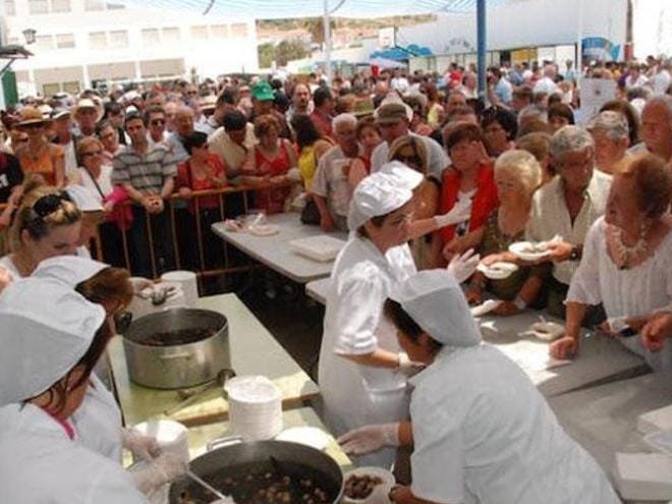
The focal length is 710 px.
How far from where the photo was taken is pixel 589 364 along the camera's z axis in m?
3.20

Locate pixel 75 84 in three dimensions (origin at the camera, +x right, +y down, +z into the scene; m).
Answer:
(-15.91, -10.28, 43.09)

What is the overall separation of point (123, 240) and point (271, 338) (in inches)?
120

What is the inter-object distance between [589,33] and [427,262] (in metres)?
21.3

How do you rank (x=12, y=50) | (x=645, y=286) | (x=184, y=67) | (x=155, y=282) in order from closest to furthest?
(x=645, y=286) < (x=155, y=282) < (x=12, y=50) < (x=184, y=67)

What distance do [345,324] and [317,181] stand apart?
3.16m

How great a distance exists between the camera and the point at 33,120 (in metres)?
6.06

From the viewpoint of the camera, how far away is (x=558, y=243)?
3.60 m

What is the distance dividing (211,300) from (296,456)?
7.10ft

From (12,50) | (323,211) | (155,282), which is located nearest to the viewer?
(155,282)

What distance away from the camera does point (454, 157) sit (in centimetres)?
458

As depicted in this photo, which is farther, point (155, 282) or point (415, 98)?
point (415, 98)

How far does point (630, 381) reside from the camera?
119 inches

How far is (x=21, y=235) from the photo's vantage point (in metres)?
2.87

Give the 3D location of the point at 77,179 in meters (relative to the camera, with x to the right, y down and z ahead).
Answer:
(-2.11, -0.59, 5.75)

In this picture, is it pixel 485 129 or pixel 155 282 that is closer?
pixel 155 282

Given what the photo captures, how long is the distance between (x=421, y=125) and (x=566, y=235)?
4.32m

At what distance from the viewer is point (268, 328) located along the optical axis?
634 centimetres

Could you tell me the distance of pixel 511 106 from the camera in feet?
33.4

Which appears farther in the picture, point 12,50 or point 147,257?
point 12,50

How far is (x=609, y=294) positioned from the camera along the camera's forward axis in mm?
3291

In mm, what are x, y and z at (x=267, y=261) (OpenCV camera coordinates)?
(-487, 65, 5036)

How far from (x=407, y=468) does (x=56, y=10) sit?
48.5 m
